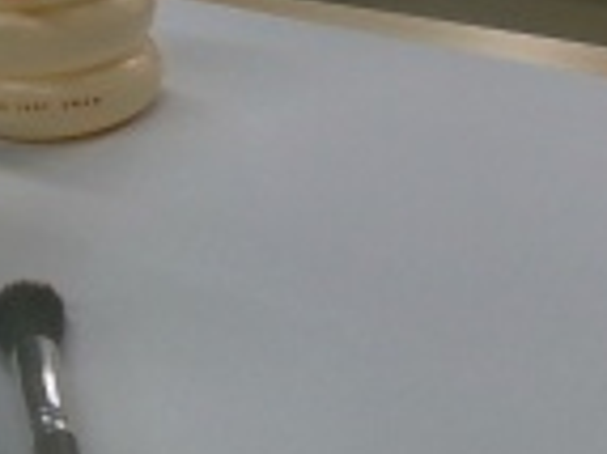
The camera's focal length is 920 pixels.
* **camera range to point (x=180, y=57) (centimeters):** 53.7
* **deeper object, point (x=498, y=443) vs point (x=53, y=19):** point (x=53, y=19)
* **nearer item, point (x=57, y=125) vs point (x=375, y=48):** point (x=57, y=125)
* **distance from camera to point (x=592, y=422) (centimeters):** 25.0
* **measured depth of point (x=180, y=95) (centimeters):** 48.4
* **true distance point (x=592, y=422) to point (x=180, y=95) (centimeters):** 30.1
